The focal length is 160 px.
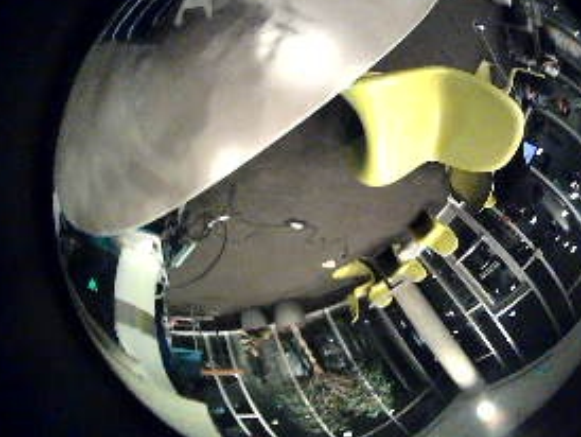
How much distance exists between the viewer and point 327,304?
3.65 m

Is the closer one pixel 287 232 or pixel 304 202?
pixel 304 202

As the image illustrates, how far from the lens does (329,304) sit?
3630 millimetres

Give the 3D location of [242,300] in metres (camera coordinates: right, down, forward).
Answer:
(-0.764, 1.225, 2.362)

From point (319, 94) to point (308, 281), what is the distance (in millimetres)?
2523

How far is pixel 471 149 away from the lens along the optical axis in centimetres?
34.7

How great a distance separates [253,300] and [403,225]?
8.590ft

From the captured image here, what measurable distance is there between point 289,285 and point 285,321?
824 mm

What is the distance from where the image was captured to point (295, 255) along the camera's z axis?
1.77m

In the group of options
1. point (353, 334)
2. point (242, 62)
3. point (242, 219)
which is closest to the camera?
point (242, 62)

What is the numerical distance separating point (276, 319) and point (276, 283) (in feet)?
3.43

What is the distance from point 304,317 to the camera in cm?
281.0

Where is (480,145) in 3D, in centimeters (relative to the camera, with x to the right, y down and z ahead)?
(76.9, -27.9, 29.7)

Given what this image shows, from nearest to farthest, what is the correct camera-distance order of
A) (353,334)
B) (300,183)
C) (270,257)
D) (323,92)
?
(323,92) < (300,183) < (270,257) < (353,334)

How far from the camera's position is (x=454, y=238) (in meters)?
1.60

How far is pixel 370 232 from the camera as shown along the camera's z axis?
1868 millimetres

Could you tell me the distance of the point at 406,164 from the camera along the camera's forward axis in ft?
1.90

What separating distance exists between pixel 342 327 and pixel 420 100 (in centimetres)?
506.9

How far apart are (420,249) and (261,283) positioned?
316.0cm

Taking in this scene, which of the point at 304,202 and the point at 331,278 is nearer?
the point at 304,202

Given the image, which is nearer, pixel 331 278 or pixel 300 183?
pixel 300 183

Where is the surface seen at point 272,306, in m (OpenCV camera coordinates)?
(-0.397, 1.604, 2.857)

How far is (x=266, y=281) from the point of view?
2.06 metres
